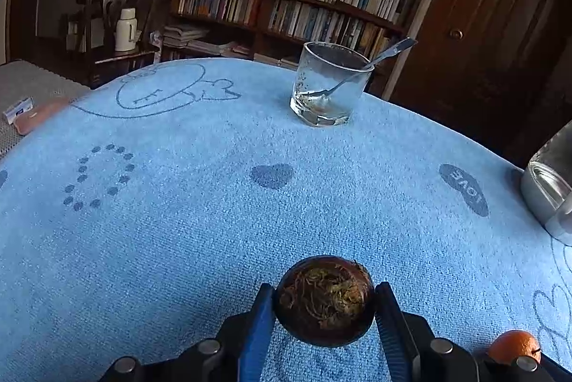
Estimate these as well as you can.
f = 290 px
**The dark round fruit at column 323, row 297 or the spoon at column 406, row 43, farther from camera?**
The spoon.

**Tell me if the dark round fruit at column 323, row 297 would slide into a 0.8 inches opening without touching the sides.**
No.

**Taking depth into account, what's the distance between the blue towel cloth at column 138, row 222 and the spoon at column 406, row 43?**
9.7 inches.

